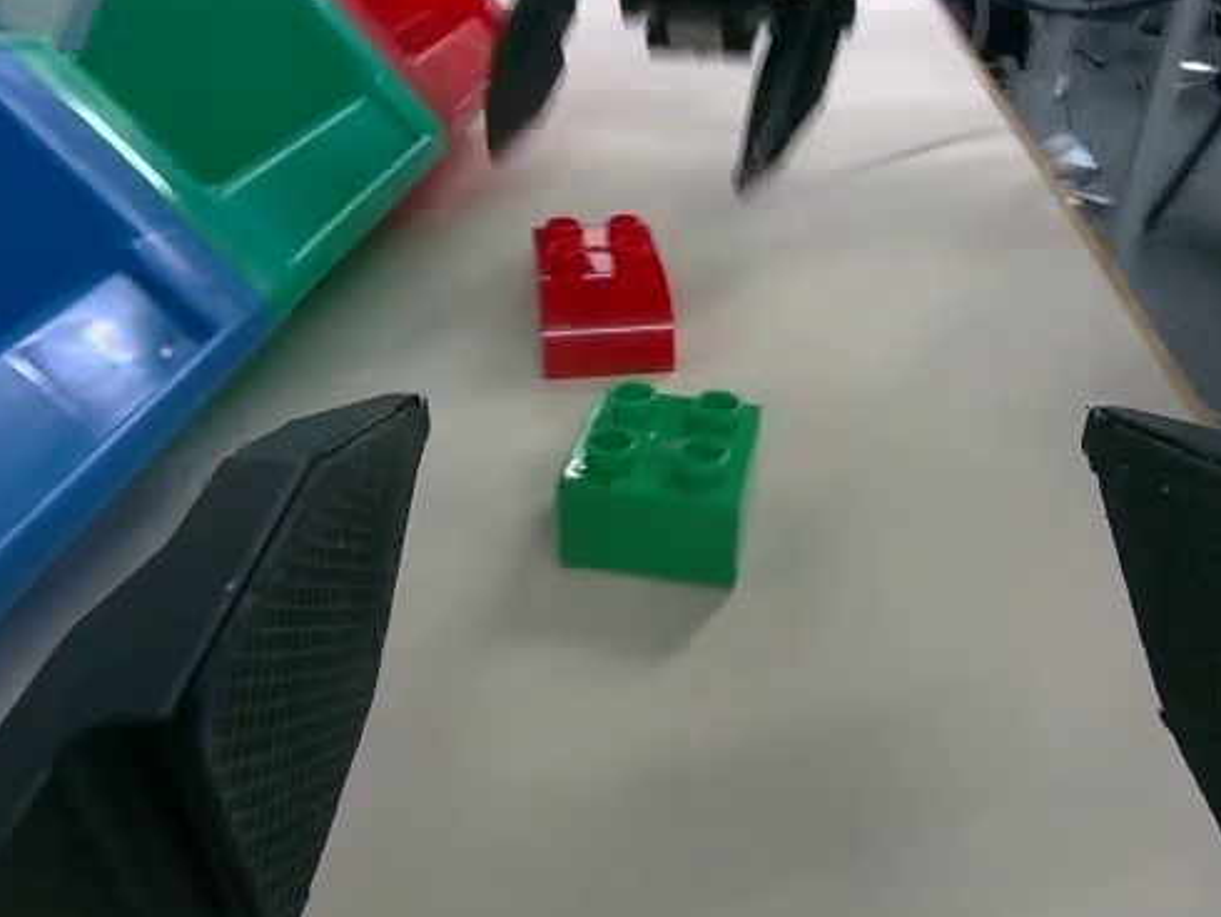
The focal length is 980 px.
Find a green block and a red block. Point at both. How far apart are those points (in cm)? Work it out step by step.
Green block: pixel (654, 482), depth ≈ 17.1 cm
Red block: pixel (604, 282), depth ≈ 24.3 cm
Offset in the image plane ≈ 4.4 cm
Depth offset = 24.3 − 17.1 = 7.2 cm
Straight-line distance = √(offset in the image plane² + depth offset²) = √(4.4² + 7.2²) = 8.4 cm
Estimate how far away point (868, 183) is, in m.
0.352
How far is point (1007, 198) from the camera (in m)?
0.343
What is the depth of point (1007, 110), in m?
0.437
